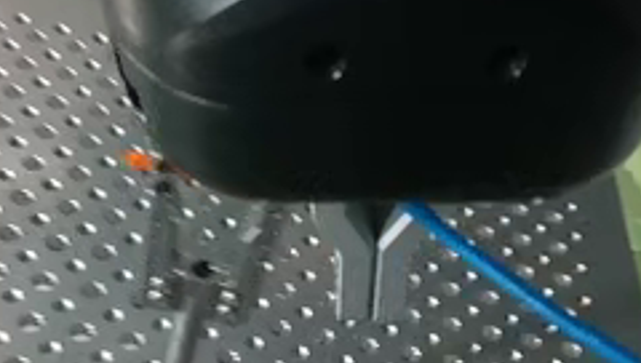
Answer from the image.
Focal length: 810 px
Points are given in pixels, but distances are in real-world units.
The distance separating the point at <158, 190> and the point at <14, 33> is roughly 27.1 cm.
The camera is separated from the orange-tabbed fork clip seen at <193, 278> by 21.0 cm.
Depth comparison of the point at <28, 276> and the point at <14, 33>: the farther is the point at <14, 33>.
The distance from the camera to the point at <268, 342> exceeds that to the point at <158, 190> by 15.7 cm.
The camera sees the point at <463, 289> at a depth of 38.5 cm.
